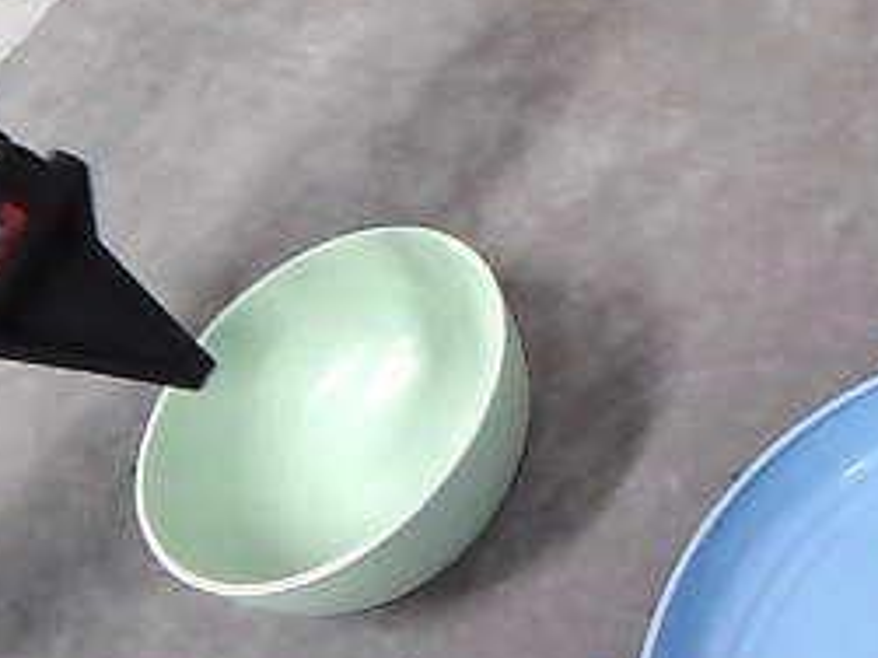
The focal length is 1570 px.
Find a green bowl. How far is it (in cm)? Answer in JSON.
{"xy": [348, 442], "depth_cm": 54.9}
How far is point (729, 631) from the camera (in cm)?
41.5
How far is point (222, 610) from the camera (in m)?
0.529
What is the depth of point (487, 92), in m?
0.628
